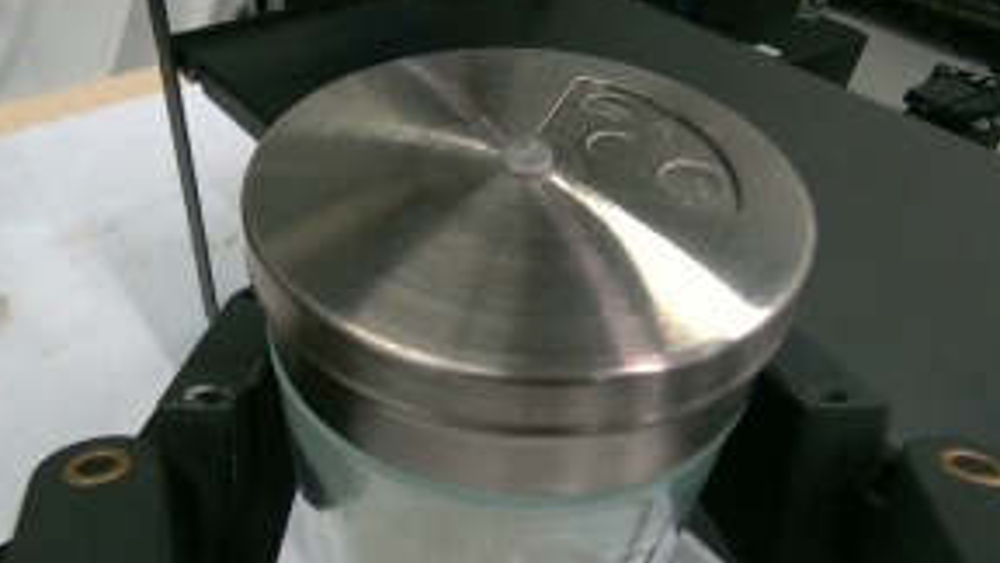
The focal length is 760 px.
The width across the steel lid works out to 46 millimeters.
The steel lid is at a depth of 67 millimeters.
